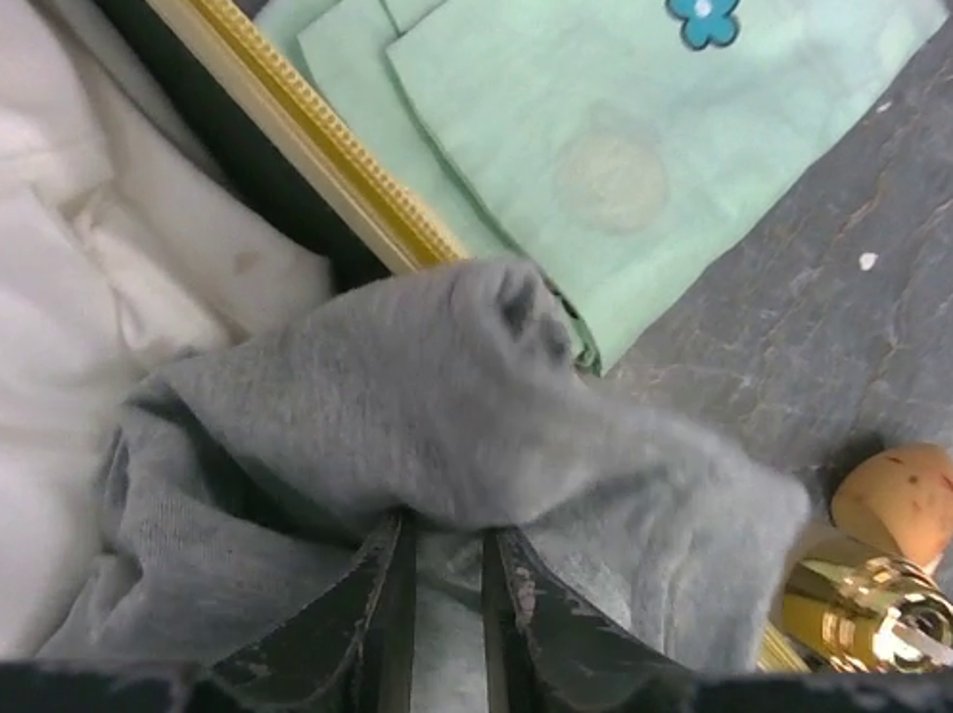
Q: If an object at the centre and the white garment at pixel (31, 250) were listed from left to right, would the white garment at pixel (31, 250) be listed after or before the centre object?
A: Before.
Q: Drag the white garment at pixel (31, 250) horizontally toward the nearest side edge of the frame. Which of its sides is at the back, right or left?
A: Right.
